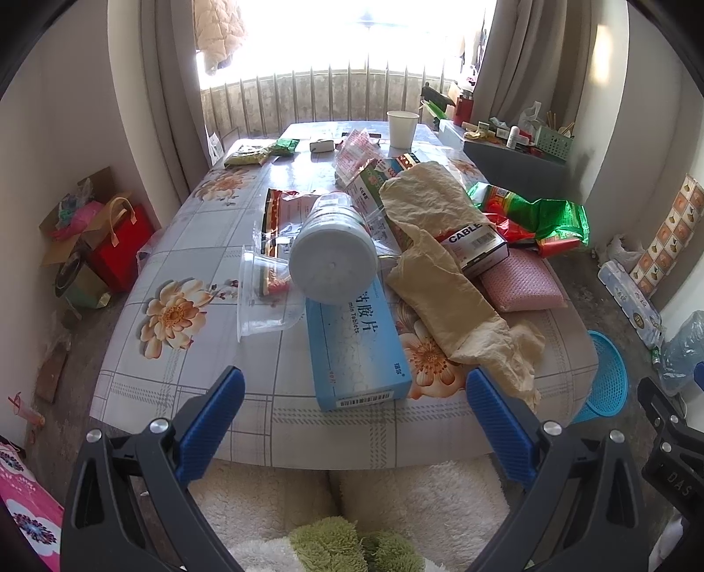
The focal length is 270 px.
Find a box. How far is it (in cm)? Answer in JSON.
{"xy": [360, 366], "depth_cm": 19.6}
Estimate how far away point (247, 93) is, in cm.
168.3
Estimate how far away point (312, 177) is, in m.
0.459
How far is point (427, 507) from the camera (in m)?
0.171
